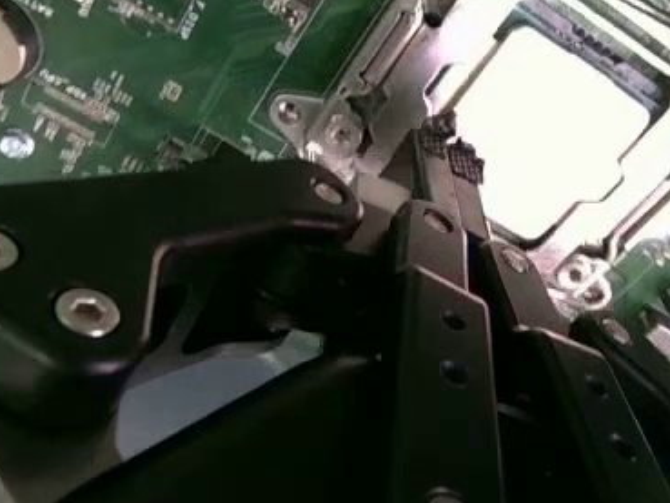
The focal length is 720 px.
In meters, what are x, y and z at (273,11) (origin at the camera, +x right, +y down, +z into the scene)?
(-0.013, -0.052, 0.155)

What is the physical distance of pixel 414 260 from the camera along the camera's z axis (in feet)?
0.355

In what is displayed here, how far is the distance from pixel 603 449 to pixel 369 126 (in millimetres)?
97

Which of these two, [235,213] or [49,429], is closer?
[49,429]

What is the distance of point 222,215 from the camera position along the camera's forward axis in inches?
3.85

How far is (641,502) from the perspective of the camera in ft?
0.252

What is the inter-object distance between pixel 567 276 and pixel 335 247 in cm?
9.2

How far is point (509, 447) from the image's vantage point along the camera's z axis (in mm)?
89

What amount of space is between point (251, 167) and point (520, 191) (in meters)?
0.079

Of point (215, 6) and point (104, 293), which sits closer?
point (104, 293)

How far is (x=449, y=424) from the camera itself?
7.7 cm

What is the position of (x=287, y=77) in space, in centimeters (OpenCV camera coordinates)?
(-1.1, -4.0, 16.4)

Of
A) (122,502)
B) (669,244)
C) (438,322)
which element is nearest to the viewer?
(122,502)

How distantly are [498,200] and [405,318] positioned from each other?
85 millimetres

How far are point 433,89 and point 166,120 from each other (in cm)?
6.5

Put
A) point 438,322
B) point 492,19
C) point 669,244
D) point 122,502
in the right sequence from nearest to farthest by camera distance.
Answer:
point 122,502 → point 438,322 → point 492,19 → point 669,244

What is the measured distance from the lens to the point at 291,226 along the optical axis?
104 millimetres

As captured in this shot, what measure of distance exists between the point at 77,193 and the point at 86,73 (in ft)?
0.298

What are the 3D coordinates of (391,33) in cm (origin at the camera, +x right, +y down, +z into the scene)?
(1.2, -4.6, 14.9)

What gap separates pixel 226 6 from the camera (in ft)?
0.511

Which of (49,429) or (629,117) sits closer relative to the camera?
(49,429)

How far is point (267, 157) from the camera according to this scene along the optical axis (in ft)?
0.581

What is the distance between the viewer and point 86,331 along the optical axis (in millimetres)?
73
